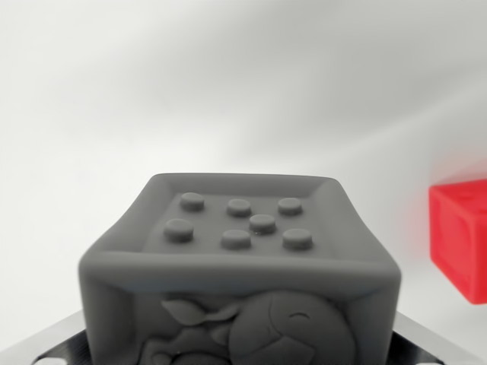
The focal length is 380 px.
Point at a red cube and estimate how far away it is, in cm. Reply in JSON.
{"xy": [457, 204], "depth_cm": 22.2}
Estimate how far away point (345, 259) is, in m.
0.073
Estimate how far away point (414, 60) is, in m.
0.228
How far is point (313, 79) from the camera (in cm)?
23.2
